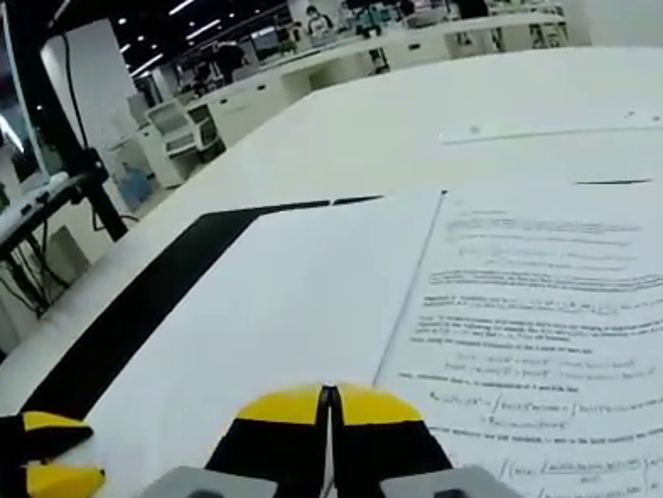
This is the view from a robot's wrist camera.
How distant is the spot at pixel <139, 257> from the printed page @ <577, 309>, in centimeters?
42.3 cm.
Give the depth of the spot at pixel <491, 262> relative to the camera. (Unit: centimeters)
18.0 cm.
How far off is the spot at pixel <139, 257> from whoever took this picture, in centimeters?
38.2 cm.
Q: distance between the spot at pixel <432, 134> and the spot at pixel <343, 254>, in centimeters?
23.1 cm.
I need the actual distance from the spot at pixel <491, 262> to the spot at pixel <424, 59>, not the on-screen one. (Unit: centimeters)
213.3 cm.
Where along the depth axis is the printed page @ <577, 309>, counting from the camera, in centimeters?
13.2 cm.
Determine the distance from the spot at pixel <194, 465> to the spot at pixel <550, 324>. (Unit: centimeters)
17.3 cm.
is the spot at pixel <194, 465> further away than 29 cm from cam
No.
